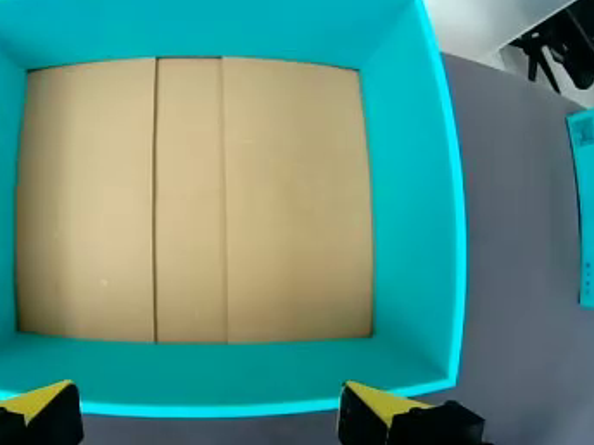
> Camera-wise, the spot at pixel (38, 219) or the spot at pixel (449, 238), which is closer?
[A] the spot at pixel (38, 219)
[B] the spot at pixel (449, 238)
B
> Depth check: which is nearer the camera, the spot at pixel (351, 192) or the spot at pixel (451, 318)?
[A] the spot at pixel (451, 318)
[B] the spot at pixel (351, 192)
A
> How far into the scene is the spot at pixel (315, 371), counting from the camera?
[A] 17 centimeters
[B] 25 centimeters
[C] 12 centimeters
B
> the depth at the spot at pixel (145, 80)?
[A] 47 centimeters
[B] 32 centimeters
B
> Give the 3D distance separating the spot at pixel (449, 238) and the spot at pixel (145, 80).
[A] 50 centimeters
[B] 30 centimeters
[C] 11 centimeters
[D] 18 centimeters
B
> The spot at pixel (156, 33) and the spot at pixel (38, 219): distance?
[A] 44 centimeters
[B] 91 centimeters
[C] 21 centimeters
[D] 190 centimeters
C
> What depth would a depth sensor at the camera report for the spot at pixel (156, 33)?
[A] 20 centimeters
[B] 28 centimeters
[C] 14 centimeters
B
